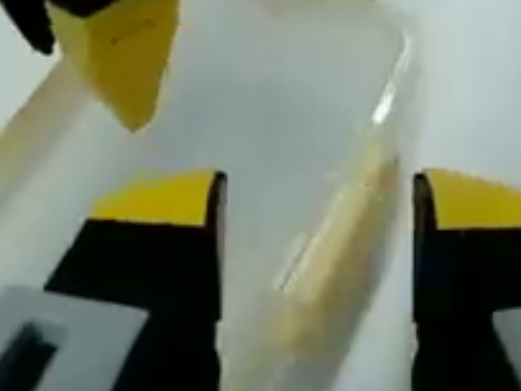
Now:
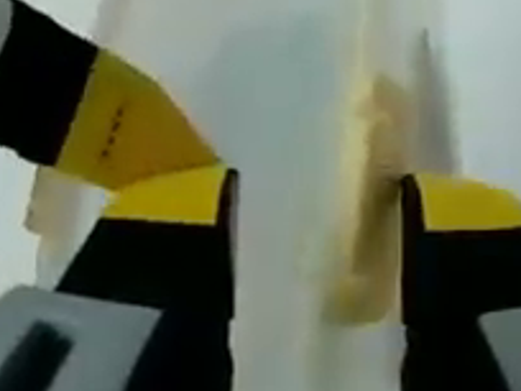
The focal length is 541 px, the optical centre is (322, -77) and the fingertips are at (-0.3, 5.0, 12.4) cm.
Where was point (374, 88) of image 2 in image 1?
[381, 168]
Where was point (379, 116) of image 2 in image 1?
[377, 195]
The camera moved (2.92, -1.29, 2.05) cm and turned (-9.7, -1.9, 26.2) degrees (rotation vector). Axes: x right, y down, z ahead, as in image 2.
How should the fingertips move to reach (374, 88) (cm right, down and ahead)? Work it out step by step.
Same point in image 1: (381, 168)
Lens distortion: too large to triangulate
Estimated depth ~ 13.4 cm
Right of the camera = (x - centre x) * depth / focal length = (374 - 322) * 13.4 / 541 = 1.3 cm
Down from the camera = (y - centre y) * depth / focal length = (88 - (-77)) * 13.4 / 541 = 4.1 cm
From the fingertips = (right, down, depth) - fingertips = (1.3, 4.1, 13.4) - (-0.3, 5.0, 12.4) = (1.6, -0.9, 1.0) cm
Between the fingers? maybe
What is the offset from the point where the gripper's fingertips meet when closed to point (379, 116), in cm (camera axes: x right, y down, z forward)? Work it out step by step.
Same point in image 1: (377, 195)
Lens distortion: too large to triangulate
Estimated depth ~ 13.0 cm
Right of the camera ~ 1.4 cm
Down from the camera ~ 4.9 cm
From the fingertips = (right, down, depth) - fingertips = (1.4, 4.9, 13.0) - (-0.3, 5.0, 12.4) = (1.7, -0.1, 0.6) cm
Between the fingers? maybe
